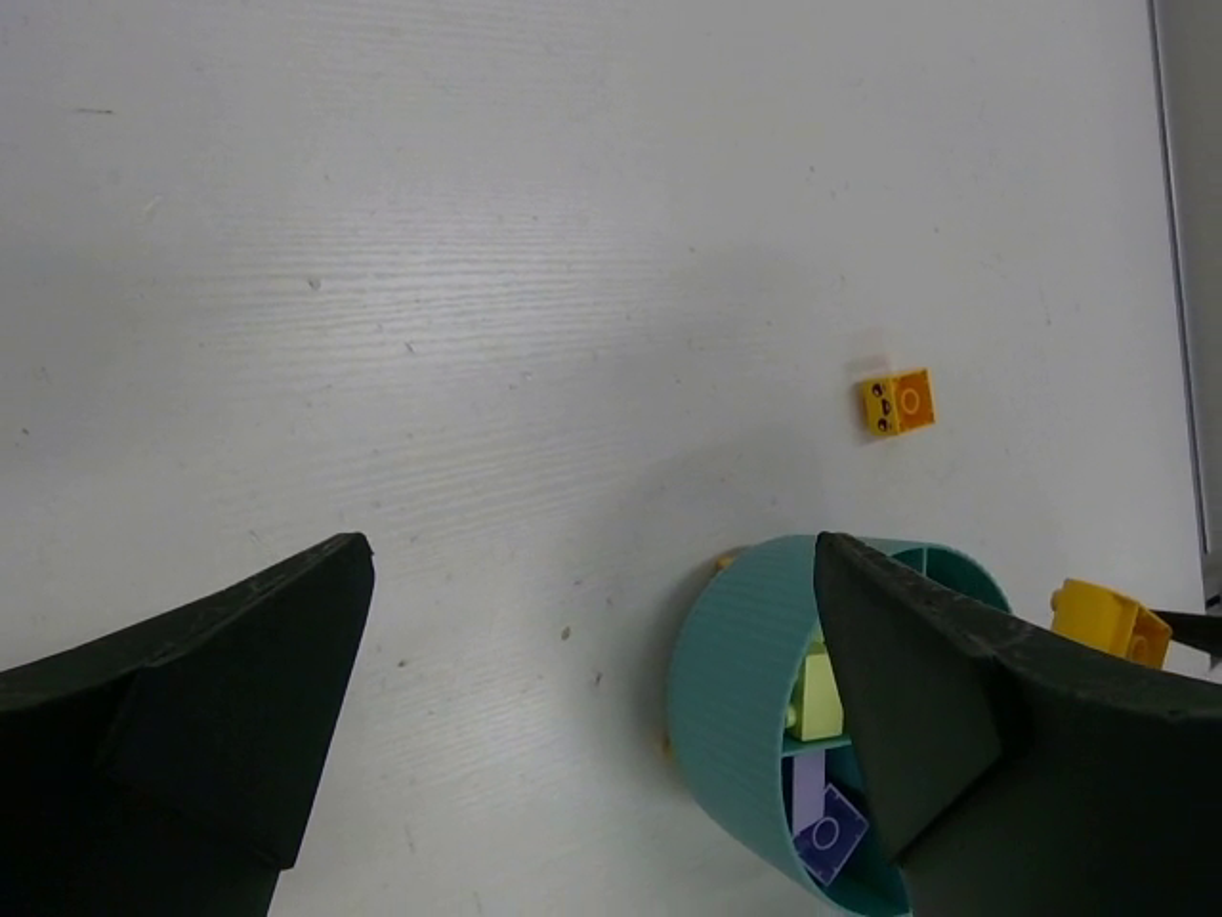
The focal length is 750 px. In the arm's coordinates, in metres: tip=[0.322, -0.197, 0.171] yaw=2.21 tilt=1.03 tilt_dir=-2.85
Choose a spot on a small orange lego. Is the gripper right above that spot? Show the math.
Small orange lego: at (898, 402)
Spot straight below the gripper: (401, 531)
Offset right in the image: about 0.257 m
Offset up in the image: about 0.064 m
Image right, in the arm's axes = (cos(yaw), sin(yaw)) = (cos(2.21), sin(2.21)) = (-0.597, 0.803)
Image up, in the arm's axes = (-sin(yaw), cos(yaw)) = (-0.803, -0.597)
Move = offset right * image right + offset up * image up = 0.257 * (-0.597, 0.803) + 0.064 * (-0.803, -0.597) = (-0.205, 0.168) m
Goal = tip + move = (0.322, -0.197) + (-0.205, 0.168) = (0.117, -0.029) m
Distance to move = sqrt((-0.205)^2 + 0.168^2) = 0.265 m
Lined up (within 0.02 m)? 0.265 >= 0.02, so no
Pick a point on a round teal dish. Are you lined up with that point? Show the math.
Round teal dish: at (749, 631)
Spot straight below the gripper: (401, 531)
Offset right in the image: about 0.120 m
Offset up in the image: about -0.039 m
Image right, in the arm's axes = (cos(yaw), sin(yaw)) = (cos(2.21), sin(2.21)) = (-0.597, 0.803)
Image up, in the arm's axes = (-sin(yaw), cos(yaw)) = (-0.803, -0.597)
Move = offset right * image right + offset up * image up = 0.120 * (-0.597, 0.803) + (-0.039) * (-0.803, -0.597) = (-0.040, 0.120) m
Goal = tip + move = (0.322, -0.197) + (-0.040, 0.120) = (0.282, -0.077) m
Distance to move = sqrt((-0.040)^2 + 0.120^2) = 0.126 m
Lined up (within 0.02 m)? 0.126 >= 0.02, so no
